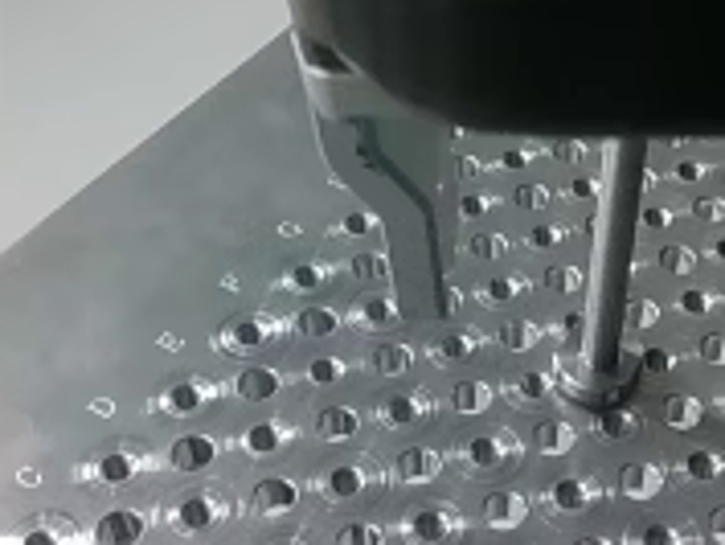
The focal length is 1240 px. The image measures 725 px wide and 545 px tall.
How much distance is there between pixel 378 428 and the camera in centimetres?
26.3

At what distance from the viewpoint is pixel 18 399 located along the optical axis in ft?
0.900

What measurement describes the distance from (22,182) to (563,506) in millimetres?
1185

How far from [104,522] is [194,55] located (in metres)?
1.287

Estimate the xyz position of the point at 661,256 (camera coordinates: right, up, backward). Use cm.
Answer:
(7.1, 0.4, -29.1)

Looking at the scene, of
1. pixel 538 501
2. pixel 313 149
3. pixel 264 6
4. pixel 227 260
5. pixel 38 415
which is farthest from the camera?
pixel 264 6

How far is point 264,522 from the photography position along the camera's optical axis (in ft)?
0.819

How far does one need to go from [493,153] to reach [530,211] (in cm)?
2.2

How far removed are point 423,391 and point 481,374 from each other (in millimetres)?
13

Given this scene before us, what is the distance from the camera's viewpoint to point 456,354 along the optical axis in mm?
275

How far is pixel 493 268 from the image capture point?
0.291 meters

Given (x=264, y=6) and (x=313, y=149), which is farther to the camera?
(x=264, y=6)

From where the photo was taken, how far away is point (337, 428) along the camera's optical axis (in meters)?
0.264

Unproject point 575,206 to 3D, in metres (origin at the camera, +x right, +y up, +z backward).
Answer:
(0.052, 0.016, -0.304)

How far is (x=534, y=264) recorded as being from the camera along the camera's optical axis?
0.292 metres

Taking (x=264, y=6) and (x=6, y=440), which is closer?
(x=6, y=440)

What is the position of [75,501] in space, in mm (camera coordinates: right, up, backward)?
(-54, -44, -256)

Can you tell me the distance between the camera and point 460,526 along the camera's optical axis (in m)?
0.246

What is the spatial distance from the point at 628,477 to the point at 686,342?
0.039 meters

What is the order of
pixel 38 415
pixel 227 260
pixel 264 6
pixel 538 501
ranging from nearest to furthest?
pixel 538 501 → pixel 38 415 → pixel 227 260 → pixel 264 6

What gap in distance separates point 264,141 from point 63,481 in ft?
0.341

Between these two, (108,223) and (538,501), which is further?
(108,223)

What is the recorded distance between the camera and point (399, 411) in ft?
0.872
